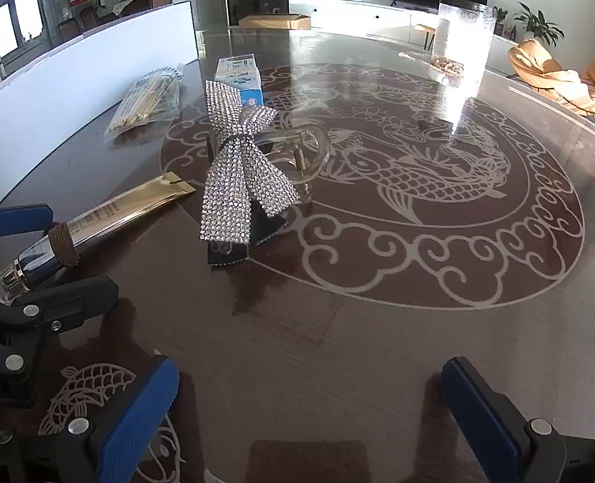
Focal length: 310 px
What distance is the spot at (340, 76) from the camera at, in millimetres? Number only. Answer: 315
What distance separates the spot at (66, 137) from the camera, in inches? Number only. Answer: 10.3
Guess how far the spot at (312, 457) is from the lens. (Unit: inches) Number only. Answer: 3.5
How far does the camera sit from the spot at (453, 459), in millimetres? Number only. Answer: 84
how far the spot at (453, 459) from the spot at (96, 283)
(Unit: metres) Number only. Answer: 0.164
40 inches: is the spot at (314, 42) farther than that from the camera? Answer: no
